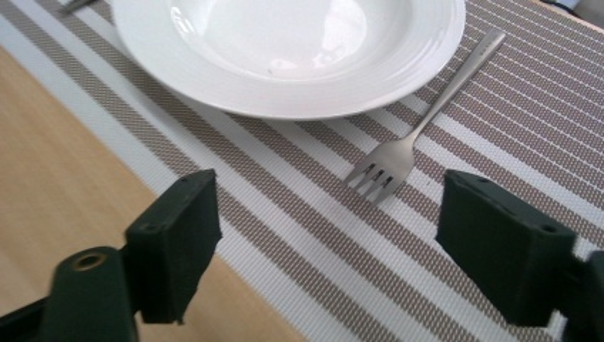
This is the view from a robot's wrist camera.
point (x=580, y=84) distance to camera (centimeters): 21
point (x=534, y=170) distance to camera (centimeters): 18
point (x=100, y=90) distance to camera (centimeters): 19
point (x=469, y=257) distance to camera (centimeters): 8
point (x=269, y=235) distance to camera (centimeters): 15
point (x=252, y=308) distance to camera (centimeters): 14
